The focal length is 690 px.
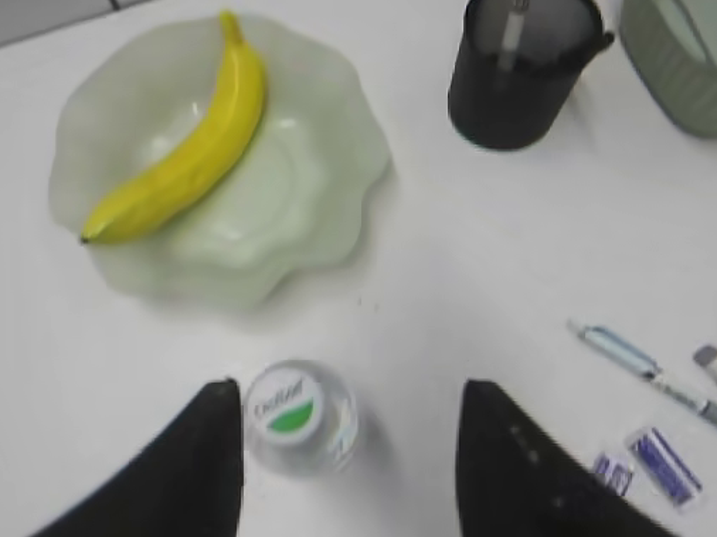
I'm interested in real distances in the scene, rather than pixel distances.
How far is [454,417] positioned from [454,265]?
0.100m

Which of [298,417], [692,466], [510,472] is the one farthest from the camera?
[692,466]

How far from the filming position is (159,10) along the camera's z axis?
53.6cm

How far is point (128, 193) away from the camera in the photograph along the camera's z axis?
0.426 m

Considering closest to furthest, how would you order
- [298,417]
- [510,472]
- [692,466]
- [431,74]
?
1. [510,472]
2. [298,417]
3. [692,466]
4. [431,74]

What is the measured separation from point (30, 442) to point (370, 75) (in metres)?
0.345

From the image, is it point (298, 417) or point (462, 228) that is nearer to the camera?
point (298, 417)

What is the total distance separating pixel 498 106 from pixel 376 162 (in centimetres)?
8.4

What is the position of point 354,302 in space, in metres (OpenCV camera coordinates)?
(-0.002, 0.023, 0.472)

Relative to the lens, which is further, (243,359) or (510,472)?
(243,359)

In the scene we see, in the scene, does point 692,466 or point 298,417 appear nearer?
point 298,417

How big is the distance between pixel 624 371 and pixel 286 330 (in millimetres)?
220

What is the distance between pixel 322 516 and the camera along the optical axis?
0.437 meters

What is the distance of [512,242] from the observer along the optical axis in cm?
48.3

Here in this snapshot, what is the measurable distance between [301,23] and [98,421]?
324 millimetres

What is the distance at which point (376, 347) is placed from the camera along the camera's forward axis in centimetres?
46.4

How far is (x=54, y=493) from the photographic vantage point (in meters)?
0.440

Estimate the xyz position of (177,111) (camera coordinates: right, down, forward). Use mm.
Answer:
(-131, -114, 498)

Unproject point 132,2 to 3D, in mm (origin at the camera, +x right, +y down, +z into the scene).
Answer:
(-178, -210, 539)

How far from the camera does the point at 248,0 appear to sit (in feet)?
1.763

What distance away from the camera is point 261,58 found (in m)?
0.480

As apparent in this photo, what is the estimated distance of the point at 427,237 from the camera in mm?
484

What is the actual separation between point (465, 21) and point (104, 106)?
24.6cm
